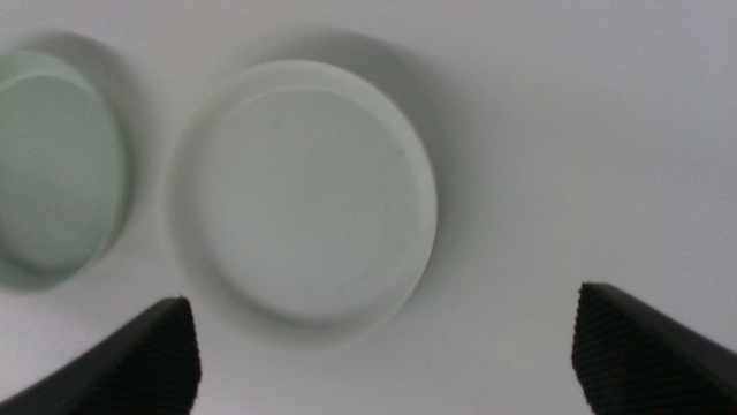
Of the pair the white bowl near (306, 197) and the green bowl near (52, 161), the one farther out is the green bowl.
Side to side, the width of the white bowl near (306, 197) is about 18 centimeters.
